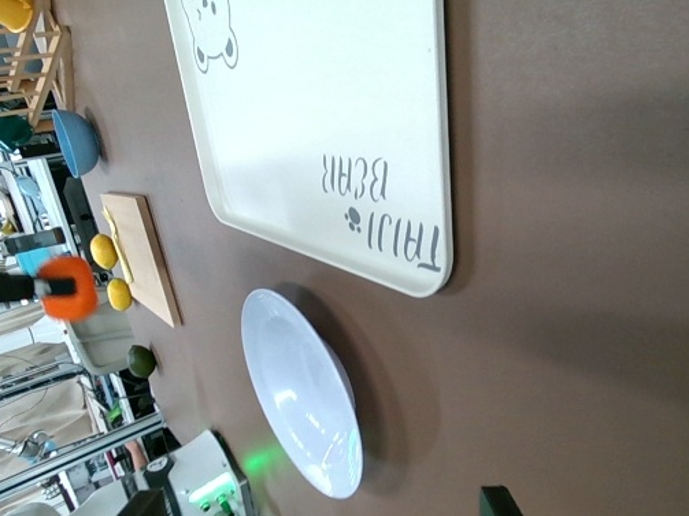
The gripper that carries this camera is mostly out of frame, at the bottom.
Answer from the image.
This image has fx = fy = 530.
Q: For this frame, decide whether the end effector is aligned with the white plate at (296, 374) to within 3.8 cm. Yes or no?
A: No.
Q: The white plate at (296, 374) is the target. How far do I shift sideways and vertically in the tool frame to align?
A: The alignment correction needed for the white plate at (296, 374) in the end effector's frame is 5.2 cm left and 6.4 cm down.
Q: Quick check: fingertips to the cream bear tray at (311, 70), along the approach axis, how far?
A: 24.0 cm ahead.
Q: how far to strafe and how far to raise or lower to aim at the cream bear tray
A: 2.1 cm left and 19.9 cm up should do it.
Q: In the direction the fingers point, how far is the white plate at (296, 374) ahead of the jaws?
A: Around 39.7 cm forward.
